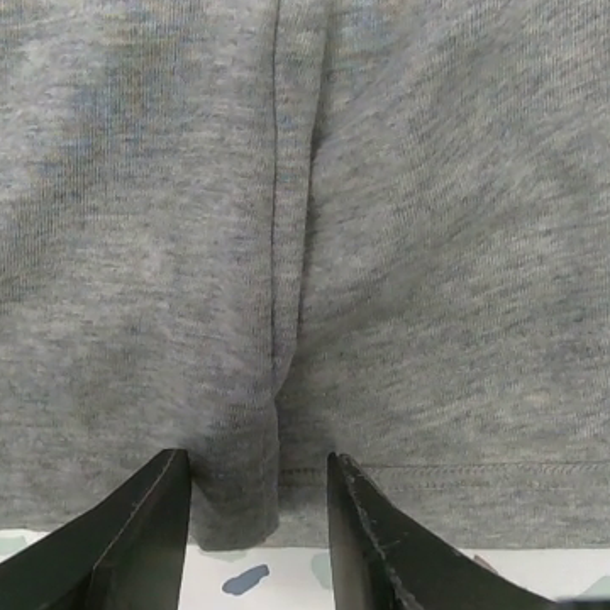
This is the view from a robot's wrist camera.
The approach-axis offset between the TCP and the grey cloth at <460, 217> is 1 inch.
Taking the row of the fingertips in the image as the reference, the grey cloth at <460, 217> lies above it.
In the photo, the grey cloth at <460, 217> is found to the right of the gripper.
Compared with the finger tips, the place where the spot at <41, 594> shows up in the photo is lower.
